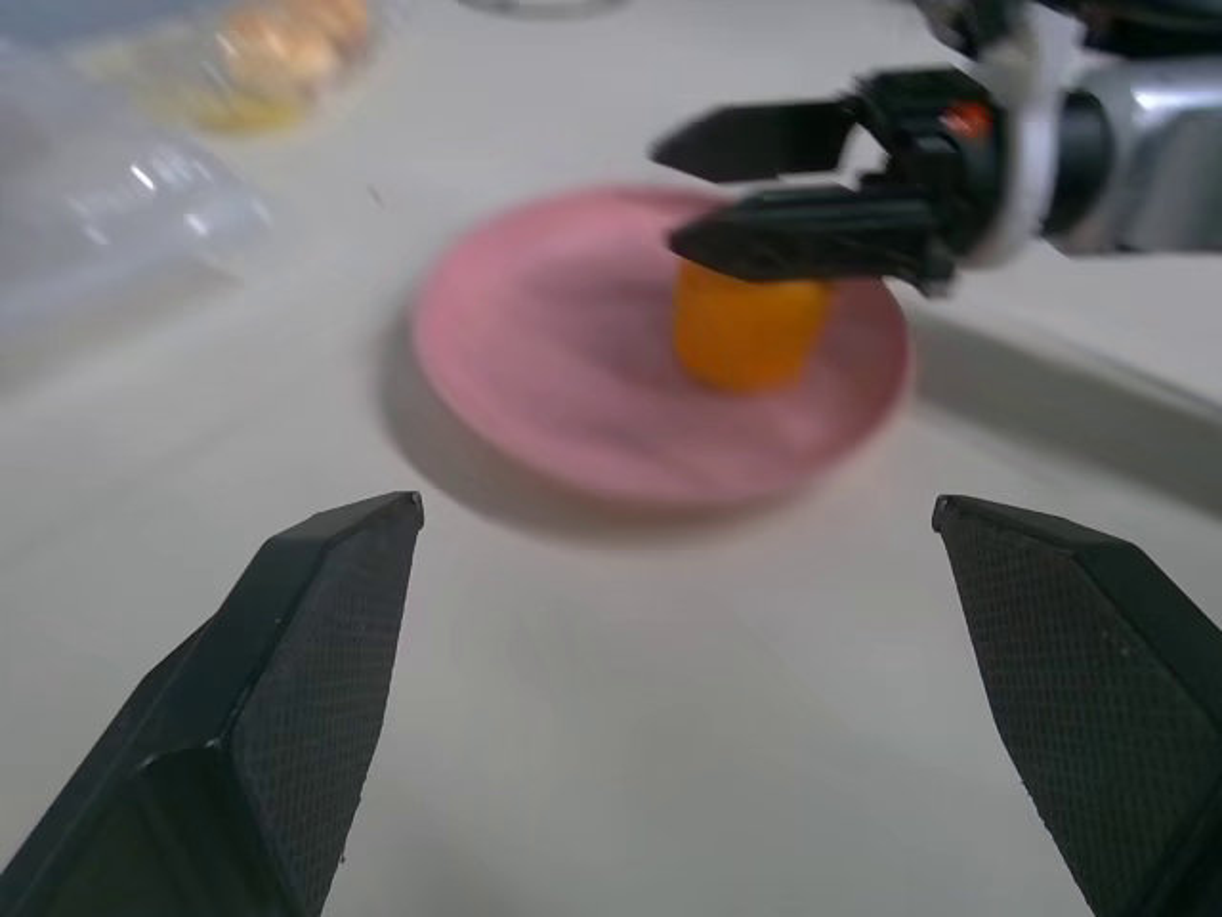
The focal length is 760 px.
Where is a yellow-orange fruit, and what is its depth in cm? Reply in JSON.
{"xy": [747, 331], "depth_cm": 27.4}
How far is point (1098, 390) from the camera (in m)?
0.322
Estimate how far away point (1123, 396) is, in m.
0.321
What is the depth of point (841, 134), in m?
0.267
